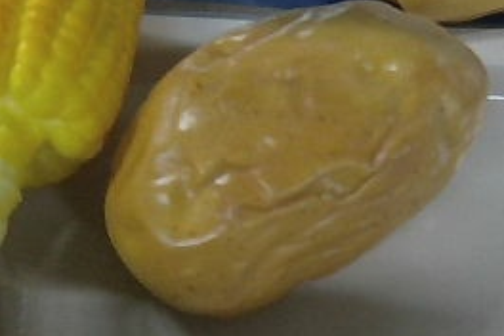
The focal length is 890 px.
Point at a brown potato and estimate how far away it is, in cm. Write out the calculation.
Location: (300, 134)
Edges: (129, 264), (443, 28)
Span in pixels = √((443 − 129)² + (264 − 28)²) = 393 px
Actual span ≈ 9.2 cm
Distance from the camera = focal length × actual span ÷ span in pixels = 890 × 9.2 ÷ 393 = 20.8 cm
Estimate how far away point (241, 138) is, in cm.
19.2
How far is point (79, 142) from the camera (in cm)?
20.4
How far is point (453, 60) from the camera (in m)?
0.203
